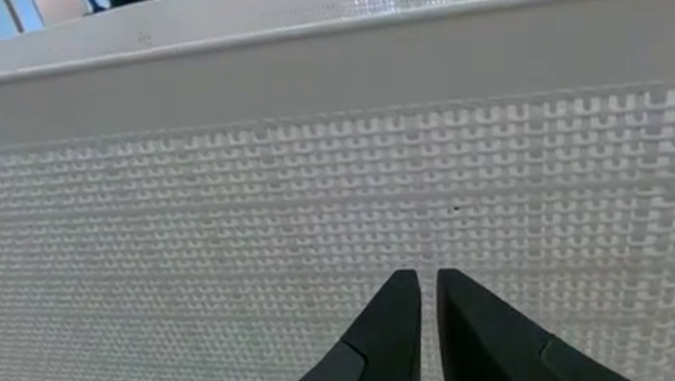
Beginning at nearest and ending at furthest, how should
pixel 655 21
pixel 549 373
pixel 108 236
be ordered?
1. pixel 549 373
2. pixel 655 21
3. pixel 108 236

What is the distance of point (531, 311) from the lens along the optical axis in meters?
0.153

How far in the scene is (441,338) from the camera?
9.8 cm

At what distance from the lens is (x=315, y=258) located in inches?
6.44

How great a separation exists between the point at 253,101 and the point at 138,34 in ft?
1.108

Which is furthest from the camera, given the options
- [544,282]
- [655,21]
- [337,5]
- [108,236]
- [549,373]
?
[337,5]

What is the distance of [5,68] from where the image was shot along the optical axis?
336 millimetres

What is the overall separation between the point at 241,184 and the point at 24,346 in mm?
139

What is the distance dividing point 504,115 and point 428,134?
19 mm

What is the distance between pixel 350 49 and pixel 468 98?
30 mm

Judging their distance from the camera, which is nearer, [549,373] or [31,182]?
[549,373]

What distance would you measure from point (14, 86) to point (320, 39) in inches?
3.63

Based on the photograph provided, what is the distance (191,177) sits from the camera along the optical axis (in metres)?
0.160

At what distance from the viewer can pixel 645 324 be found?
0.477ft

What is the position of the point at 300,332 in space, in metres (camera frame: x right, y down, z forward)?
(-0.012, 0.047, 0.183)

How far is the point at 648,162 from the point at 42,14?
405.0 centimetres

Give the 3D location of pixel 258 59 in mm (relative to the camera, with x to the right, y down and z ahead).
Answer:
(-19, -32, 134)

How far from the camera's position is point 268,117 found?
14.2 centimetres

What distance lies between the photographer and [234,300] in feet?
0.598

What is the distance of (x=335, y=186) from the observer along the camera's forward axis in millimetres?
148

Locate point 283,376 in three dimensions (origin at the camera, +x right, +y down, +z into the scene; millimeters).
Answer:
(-19, 67, 197)

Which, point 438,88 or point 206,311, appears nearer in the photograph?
point 438,88

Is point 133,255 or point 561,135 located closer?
point 561,135
